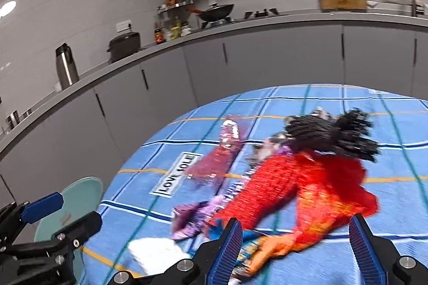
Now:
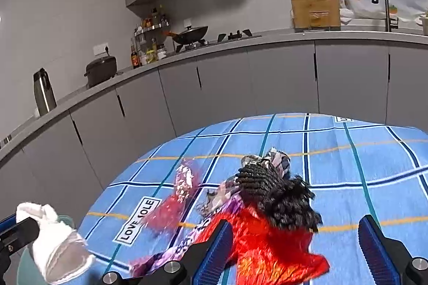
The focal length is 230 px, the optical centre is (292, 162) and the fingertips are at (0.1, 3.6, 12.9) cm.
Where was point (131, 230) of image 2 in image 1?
[170, 183]
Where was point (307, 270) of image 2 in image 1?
[363, 208]
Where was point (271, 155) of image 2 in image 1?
[318, 113]
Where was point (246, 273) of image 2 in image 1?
[307, 205]
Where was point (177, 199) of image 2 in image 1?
[223, 151]
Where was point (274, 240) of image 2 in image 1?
[332, 179]
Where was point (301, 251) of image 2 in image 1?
[358, 190]
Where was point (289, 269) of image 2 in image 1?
[347, 206]
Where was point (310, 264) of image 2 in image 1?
[366, 203]
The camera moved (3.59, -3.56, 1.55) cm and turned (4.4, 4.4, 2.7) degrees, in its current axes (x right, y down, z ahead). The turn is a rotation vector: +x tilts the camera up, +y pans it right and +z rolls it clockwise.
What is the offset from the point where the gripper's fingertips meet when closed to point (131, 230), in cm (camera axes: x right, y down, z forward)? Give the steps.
In image 1: (170, 183)
Lens distortion: too large to triangulate
Estimated depth ≈ 24.4 cm
Right of the camera ≈ -21.9 cm
Down from the camera ≈ 9.2 cm
Offset = (right, down, depth) − fingertips = (-21.9, 9.2, 24.4) − (0.1, 3.6, 12.9) = (-22.0, 5.6, 11.5) cm
Between the fingers? no
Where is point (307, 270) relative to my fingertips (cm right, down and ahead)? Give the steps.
In image 1: (363, 208)
Lens distortion: too large to triangulate
Estimated depth ≈ 18.4 cm
Right of the camera ≈ 1.2 cm
Down from the camera ≈ 9.4 cm
Offset = (right, down, depth) − fingertips = (1.2, 9.4, 18.4) − (0.1, 3.6, 12.9) = (1.1, 5.8, 5.5) cm
Between the fingers? no
